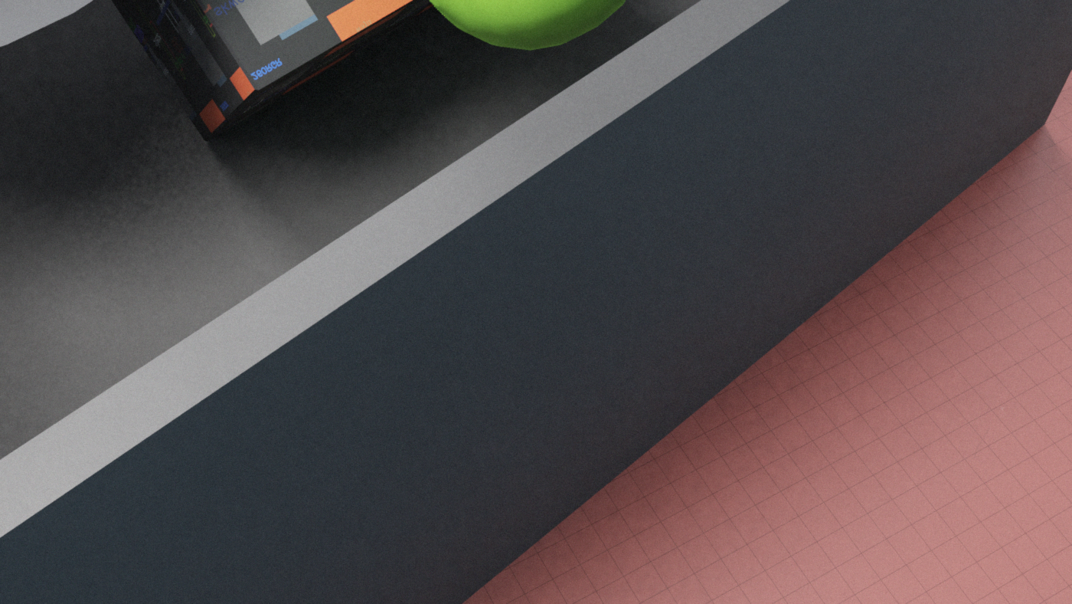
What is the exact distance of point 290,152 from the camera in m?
0.445

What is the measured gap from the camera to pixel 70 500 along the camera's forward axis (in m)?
0.191

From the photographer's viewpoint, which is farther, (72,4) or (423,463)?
(72,4)

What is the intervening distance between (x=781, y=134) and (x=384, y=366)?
0.382 feet

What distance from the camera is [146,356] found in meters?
0.398

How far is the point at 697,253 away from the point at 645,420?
75mm

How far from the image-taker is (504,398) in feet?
0.916

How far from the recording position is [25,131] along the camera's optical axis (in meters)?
0.452

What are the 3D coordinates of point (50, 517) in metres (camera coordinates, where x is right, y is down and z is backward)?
(-0.076, 0.034, -0.190)

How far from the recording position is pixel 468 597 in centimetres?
35.3

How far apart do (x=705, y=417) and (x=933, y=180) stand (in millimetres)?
110

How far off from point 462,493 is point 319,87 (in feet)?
0.715

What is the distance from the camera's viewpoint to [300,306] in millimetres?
207

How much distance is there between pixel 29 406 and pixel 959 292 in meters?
0.308

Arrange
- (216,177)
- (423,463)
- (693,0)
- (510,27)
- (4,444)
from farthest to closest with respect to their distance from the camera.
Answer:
1. (693,0)
2. (216,177)
3. (4,444)
4. (510,27)
5. (423,463)

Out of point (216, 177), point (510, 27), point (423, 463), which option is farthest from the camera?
point (216, 177)

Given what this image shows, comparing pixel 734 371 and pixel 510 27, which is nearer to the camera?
pixel 510 27

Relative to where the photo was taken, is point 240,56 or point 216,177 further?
point 216,177

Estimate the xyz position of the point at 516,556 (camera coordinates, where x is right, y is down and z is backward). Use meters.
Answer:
(-0.006, 0.075, -0.359)

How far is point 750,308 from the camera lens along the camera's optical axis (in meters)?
0.357

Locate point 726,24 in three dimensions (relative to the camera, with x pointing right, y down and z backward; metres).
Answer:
(0.038, -0.056, -0.243)

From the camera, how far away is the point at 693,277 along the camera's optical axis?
0.310m

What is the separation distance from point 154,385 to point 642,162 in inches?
4.19
